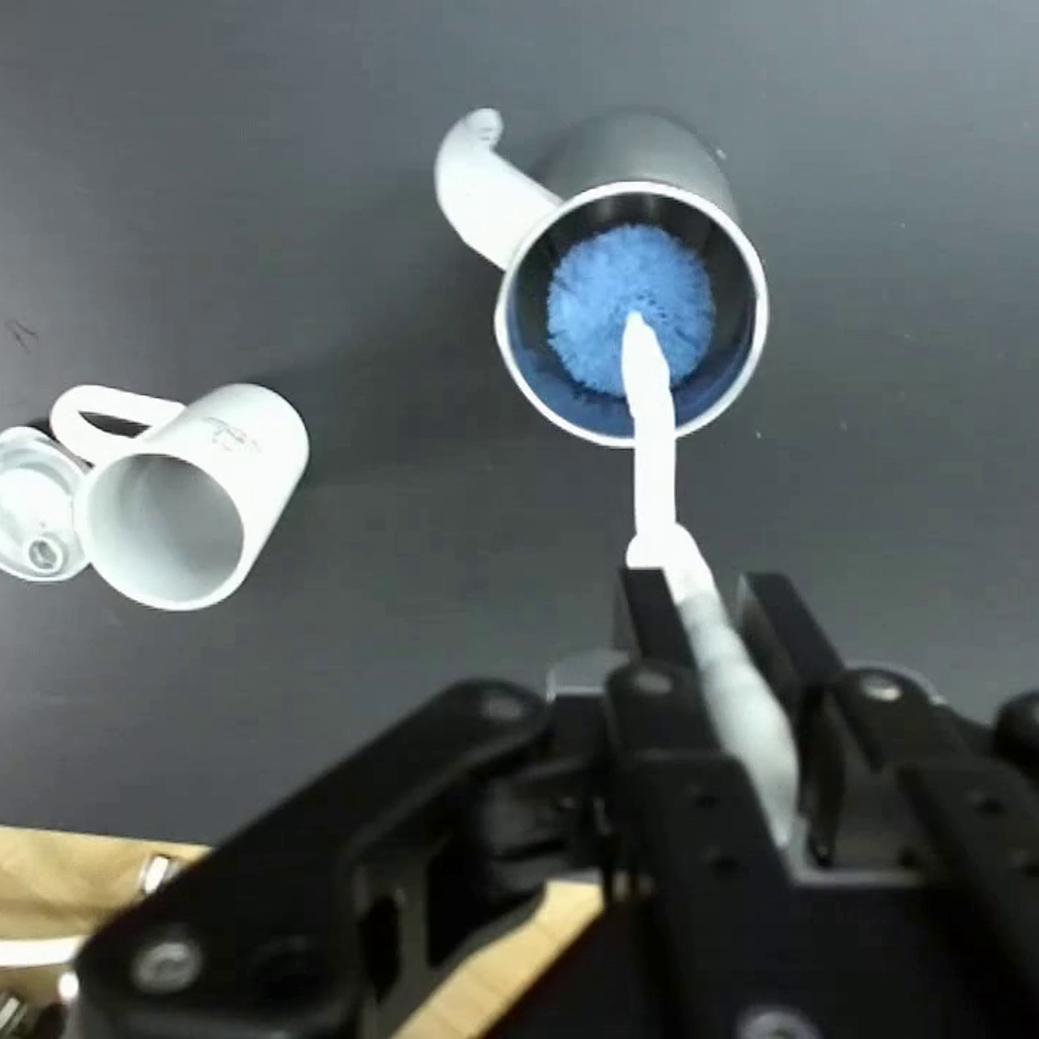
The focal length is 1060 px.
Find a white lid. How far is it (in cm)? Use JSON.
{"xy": [22, 474], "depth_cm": 62.1}
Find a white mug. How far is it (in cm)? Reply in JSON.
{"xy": [195, 521], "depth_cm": 56.4}
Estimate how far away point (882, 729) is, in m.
0.119
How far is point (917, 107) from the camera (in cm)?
50.6
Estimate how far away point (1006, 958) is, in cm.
8.0
